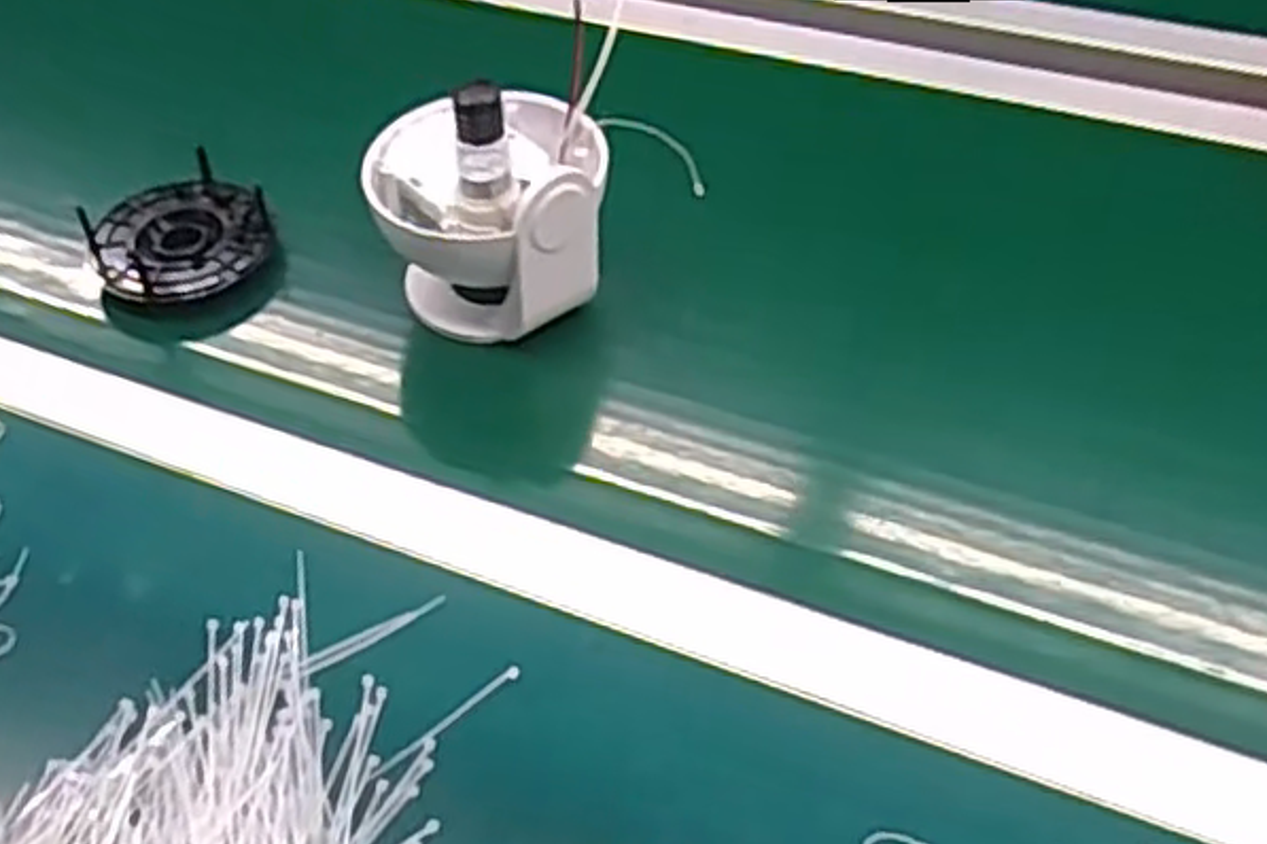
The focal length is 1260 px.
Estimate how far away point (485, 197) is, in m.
0.571
